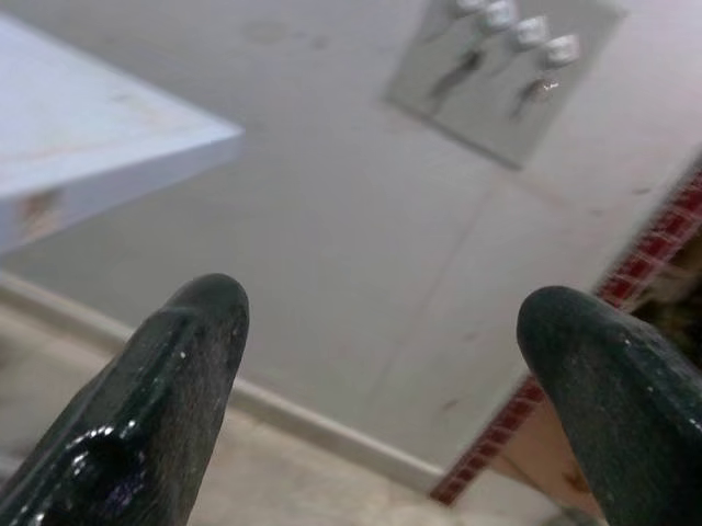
Between the point at (616, 324) and the point at (127, 141), the one more in the foreground is the point at (616, 324).
Measured from the camera, the point at (454, 248) is 88.1 centimeters away.
Seen from the camera, the point at (417, 125) lies at a depth of 79.9 centimeters.
Measured from the camera, the point at (581, 267) is 89.0 centimeters away.
By my estimate, the point at (591, 387) is 7.6 centimeters from the camera.
Taking depth into account, the point at (591, 387) and the point at (581, 267) are 91.4 centimeters apart.
The distance from the point at (454, 248) to the point at (417, 125) is 24.9 centimeters.
